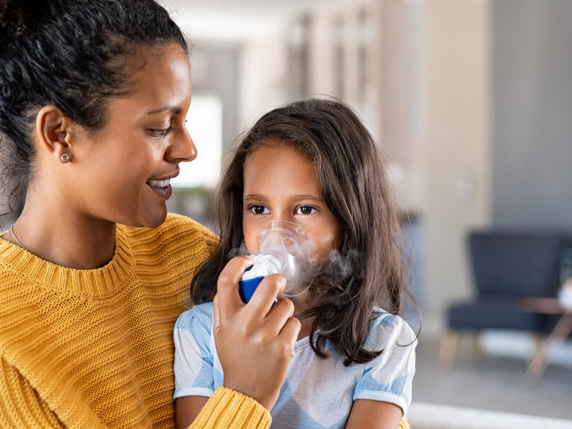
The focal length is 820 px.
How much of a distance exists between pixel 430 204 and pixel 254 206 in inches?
244

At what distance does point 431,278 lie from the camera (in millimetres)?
7486

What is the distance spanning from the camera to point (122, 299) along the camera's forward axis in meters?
1.28

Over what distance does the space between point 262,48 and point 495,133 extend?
331 cm

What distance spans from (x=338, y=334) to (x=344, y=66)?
21.5ft

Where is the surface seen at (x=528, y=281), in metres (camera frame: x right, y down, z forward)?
(1.80, 0.50, 6.19)

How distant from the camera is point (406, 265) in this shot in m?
1.78

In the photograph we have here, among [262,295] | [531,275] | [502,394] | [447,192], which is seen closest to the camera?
[262,295]

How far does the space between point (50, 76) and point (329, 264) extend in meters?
0.53

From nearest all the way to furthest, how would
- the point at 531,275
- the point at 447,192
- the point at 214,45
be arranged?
the point at 531,275
the point at 447,192
the point at 214,45

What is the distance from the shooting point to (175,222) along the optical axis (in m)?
1.54

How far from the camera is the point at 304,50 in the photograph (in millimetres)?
8224

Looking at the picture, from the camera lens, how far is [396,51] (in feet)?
23.9

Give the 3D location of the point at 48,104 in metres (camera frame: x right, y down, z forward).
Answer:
(-0.33, -0.15, 1.12)

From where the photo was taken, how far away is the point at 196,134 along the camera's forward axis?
32.8 ft

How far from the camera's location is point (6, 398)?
1031 millimetres

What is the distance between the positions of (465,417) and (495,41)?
610 cm

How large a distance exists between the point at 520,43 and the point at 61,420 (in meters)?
6.42

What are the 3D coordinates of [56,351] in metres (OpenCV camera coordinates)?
(-0.32, 0.19, 1.12)

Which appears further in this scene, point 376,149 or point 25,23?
point 376,149

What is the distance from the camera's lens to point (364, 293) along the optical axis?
1330mm

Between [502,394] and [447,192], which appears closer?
[502,394]

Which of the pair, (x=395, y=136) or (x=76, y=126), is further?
(x=395, y=136)
